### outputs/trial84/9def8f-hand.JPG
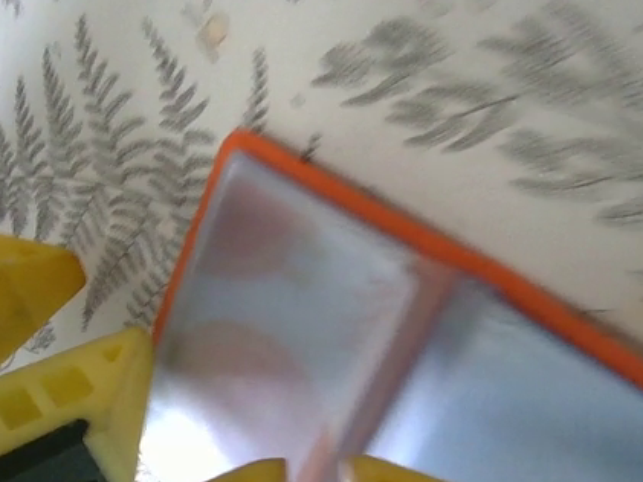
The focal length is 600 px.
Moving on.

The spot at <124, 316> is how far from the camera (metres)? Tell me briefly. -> About 0.191 meters.
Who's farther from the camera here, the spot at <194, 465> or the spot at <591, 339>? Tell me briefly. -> Looks like the spot at <194, 465>.
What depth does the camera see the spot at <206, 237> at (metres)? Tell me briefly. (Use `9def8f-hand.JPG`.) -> Close to 0.167 meters.
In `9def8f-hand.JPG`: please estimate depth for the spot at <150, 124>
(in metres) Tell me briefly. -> About 0.178 meters.
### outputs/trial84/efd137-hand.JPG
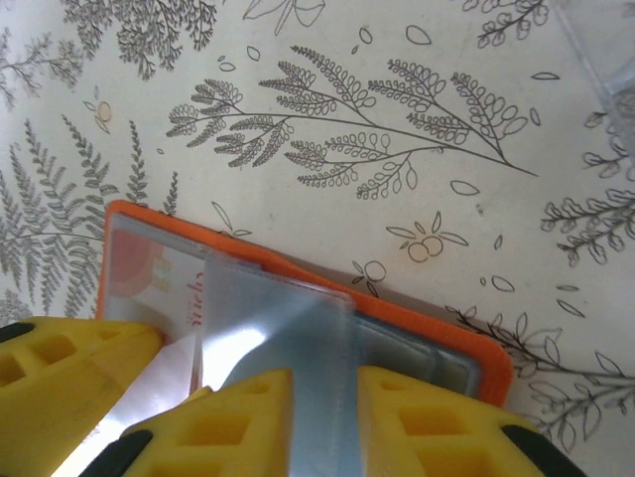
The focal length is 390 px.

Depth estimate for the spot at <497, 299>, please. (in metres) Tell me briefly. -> Roughly 0.089 meters.
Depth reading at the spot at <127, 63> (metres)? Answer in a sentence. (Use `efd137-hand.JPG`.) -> The depth is 0.137 meters.
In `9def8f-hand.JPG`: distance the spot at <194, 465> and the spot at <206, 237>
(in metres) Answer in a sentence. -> They're about 0.067 meters apart.
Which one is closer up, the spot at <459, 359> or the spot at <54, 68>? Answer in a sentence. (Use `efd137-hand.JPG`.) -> It's the spot at <459, 359>.
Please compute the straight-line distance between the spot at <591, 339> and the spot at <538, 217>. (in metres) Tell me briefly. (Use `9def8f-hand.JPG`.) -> roughly 0.027 meters
